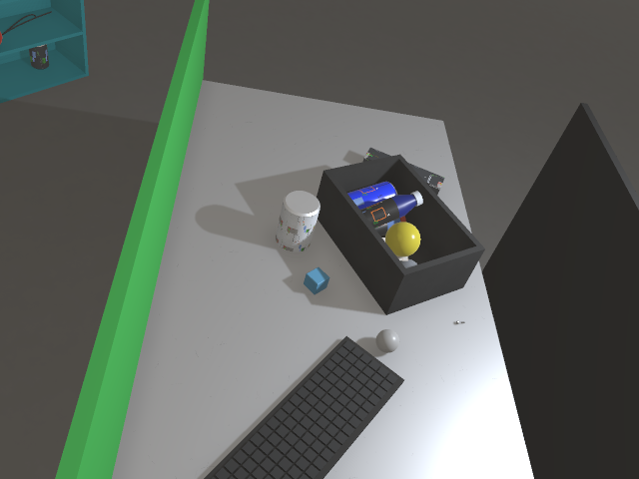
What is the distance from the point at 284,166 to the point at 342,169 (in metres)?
0.208

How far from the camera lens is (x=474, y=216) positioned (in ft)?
8.235

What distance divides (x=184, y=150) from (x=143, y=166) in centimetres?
102.1

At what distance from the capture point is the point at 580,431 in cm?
151.6

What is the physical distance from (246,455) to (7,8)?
7.298 feet

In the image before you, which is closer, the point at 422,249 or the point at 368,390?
the point at 368,390

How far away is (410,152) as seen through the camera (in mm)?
1603

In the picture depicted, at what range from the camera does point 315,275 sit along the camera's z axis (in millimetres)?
1198

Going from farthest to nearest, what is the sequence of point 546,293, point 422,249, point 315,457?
point 546,293 → point 422,249 → point 315,457

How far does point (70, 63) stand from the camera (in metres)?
2.654

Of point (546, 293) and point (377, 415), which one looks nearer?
point (377, 415)

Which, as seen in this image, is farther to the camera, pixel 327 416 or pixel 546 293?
pixel 546 293

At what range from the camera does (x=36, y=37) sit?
7.860ft

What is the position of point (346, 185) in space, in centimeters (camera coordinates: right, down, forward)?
(5.9, -11.7, 134.2)

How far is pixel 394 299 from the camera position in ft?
3.866

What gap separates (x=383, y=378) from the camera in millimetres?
1090

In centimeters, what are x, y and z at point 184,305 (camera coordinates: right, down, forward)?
(-24.4, 12.0, 112.9)

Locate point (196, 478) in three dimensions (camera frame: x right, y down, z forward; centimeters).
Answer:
(-18.1, 35.2, 91.9)

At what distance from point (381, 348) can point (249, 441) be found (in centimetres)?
29.9

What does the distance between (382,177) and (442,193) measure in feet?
0.663

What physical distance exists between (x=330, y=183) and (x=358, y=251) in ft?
0.503

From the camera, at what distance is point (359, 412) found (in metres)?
1.031

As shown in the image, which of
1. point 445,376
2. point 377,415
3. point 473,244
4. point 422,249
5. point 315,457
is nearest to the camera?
point 315,457
